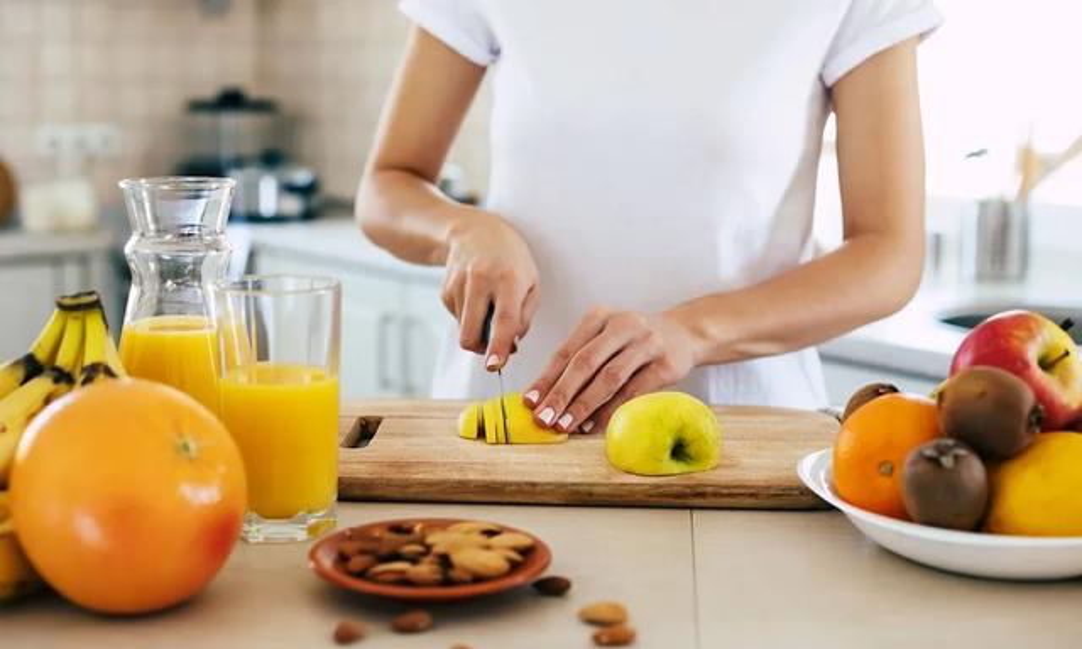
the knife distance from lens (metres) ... 1.60
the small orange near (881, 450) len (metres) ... 0.07
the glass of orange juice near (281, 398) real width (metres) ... 0.06
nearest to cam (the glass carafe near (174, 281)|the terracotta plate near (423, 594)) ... terracotta plate
